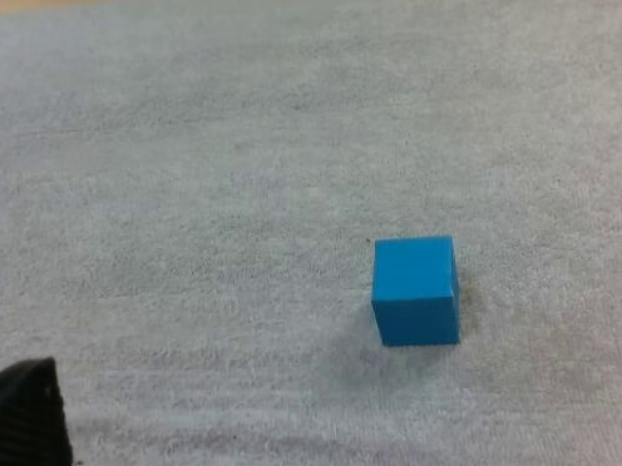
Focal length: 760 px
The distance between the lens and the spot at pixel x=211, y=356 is 41.3 cm.
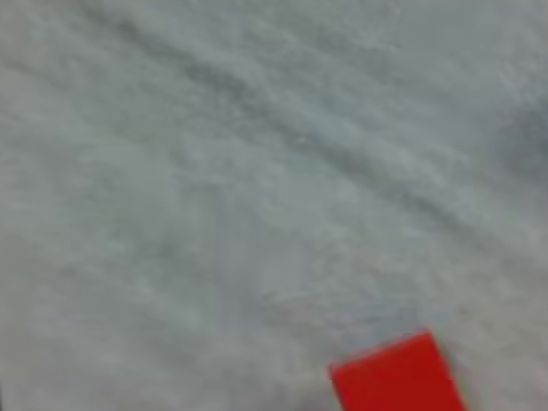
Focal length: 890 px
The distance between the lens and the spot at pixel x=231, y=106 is 39.9 cm.
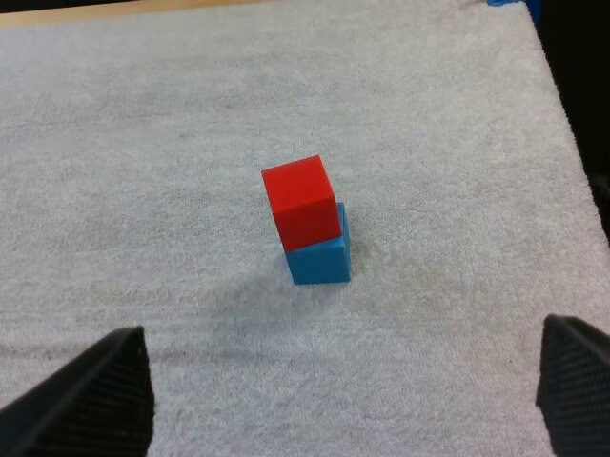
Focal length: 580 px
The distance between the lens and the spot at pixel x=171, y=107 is 56.4 cm.
